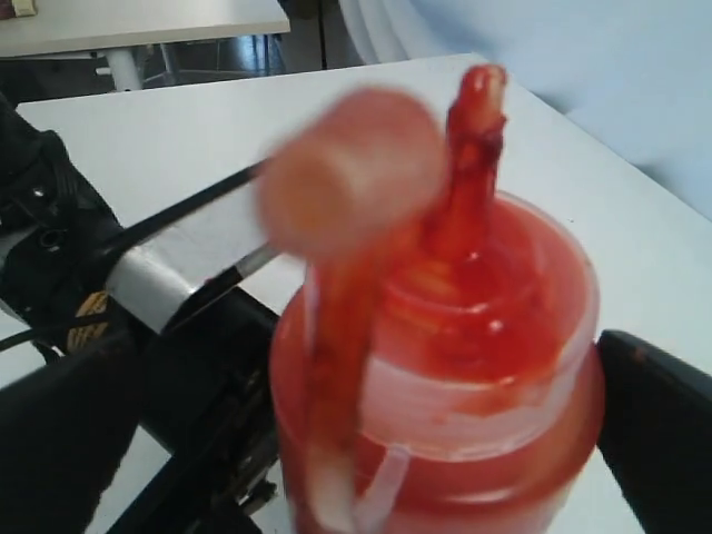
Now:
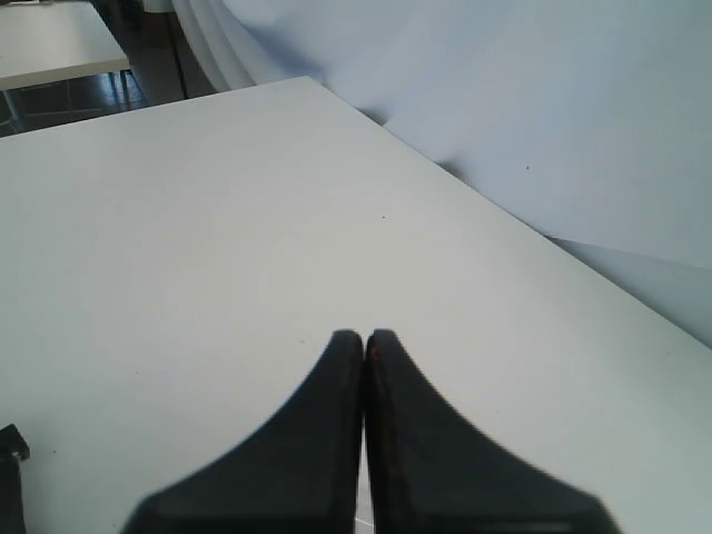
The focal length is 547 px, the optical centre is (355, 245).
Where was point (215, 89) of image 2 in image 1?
[363, 61]
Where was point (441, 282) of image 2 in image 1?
[644, 307]
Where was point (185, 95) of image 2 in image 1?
[324, 66]
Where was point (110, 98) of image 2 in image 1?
[252, 63]
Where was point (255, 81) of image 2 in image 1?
[409, 56]
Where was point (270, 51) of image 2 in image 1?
[434, 24]
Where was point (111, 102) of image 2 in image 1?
[252, 67]
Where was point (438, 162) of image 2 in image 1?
[636, 164]
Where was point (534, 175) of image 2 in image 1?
out of view
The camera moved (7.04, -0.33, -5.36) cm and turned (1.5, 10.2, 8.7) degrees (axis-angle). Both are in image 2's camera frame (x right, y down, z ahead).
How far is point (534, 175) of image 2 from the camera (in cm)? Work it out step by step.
Match in image 1: out of view, so can't triangulate
Estimated depth ~ 56.0 cm
